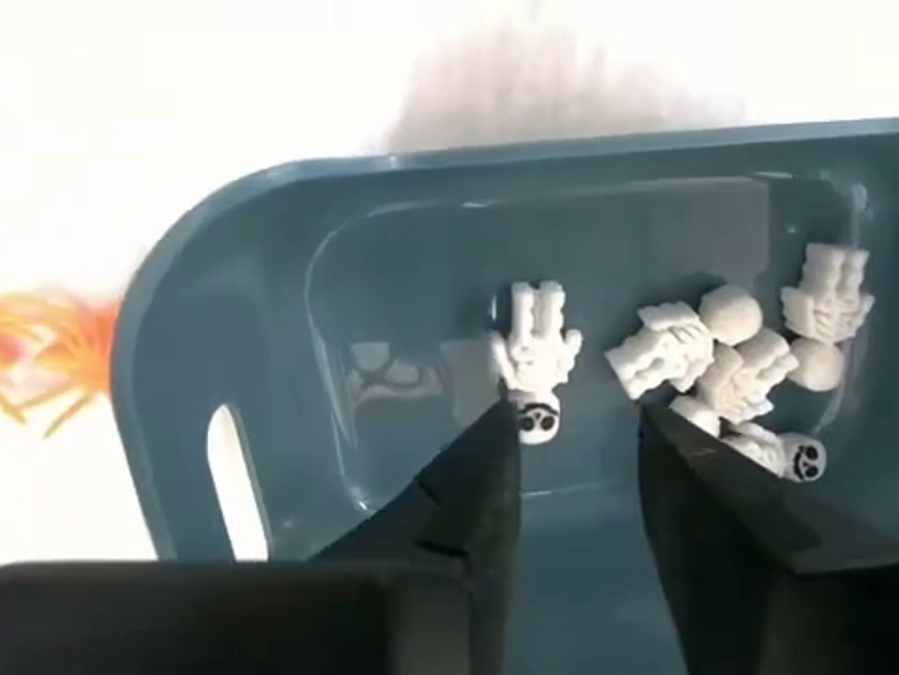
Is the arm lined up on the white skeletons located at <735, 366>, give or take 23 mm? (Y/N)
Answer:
N
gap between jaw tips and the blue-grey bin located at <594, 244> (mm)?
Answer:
45 mm
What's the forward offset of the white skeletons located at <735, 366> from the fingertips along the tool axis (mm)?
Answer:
30 mm
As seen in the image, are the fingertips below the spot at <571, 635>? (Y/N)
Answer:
N
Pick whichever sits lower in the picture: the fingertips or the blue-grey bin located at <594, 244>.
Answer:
the fingertips
